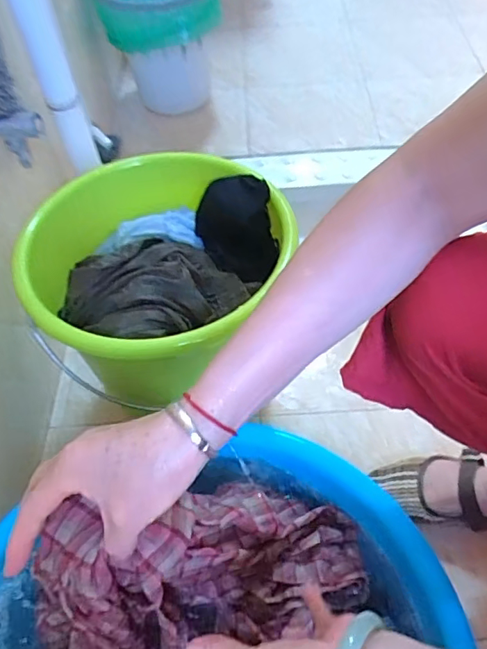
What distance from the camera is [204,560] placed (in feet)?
1.424

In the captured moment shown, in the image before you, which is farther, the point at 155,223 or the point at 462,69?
the point at 462,69

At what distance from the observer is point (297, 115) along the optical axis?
48.01 inches

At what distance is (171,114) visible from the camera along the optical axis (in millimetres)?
1268

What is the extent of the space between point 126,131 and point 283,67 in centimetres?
42.2

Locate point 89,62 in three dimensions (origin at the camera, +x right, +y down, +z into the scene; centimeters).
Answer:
(-33.2, -56.7, 113.9)

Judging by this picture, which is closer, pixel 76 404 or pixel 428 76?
pixel 76 404

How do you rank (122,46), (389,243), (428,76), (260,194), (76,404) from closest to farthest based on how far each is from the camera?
1. (389,243)
2. (260,194)
3. (76,404)
4. (122,46)
5. (428,76)

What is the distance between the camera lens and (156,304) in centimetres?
54.7

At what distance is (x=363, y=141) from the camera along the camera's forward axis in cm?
116.2

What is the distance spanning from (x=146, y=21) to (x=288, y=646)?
107.0 centimetres

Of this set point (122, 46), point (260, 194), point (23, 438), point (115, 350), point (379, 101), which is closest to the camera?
point (115, 350)

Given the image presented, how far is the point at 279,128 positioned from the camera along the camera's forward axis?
1.201m

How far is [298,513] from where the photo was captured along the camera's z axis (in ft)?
1.840

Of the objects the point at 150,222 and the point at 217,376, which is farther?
the point at 150,222

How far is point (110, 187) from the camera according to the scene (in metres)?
0.691

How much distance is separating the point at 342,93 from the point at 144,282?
0.928 m

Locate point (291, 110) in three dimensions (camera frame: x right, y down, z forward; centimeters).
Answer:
(11.4, -50.9, 123.7)

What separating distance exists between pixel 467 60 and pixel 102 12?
0.993 meters

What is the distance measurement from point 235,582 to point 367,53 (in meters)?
1.314

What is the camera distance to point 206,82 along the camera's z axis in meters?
1.253

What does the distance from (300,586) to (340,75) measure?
45.95 inches

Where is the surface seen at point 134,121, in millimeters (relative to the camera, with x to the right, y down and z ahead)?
(-270, -504, 1305)
